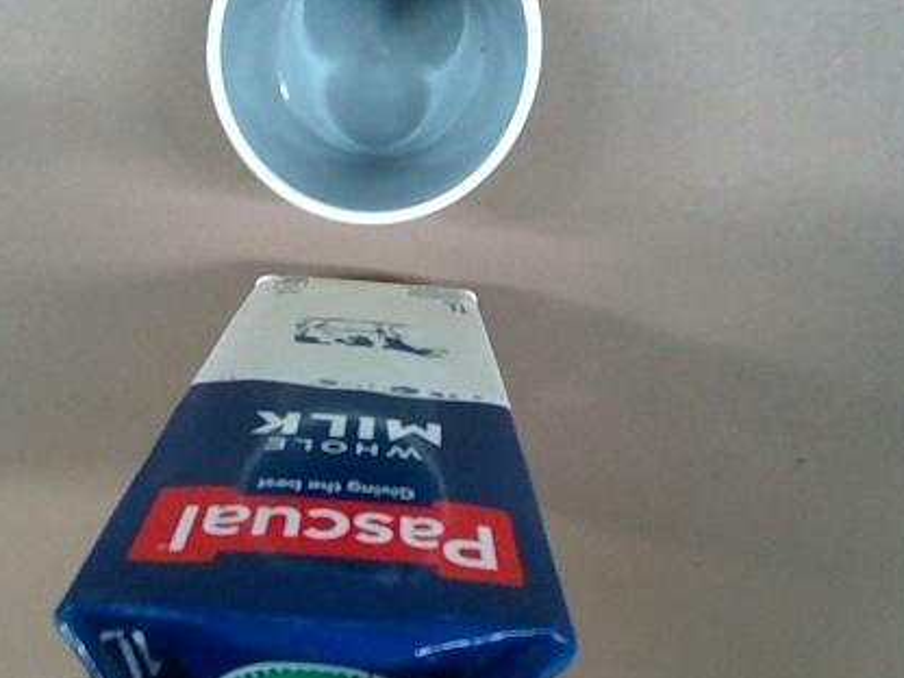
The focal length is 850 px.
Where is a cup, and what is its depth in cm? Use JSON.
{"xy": [372, 29], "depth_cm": 29.1}
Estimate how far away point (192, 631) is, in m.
0.112
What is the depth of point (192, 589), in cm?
11.6
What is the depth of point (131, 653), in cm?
11.3
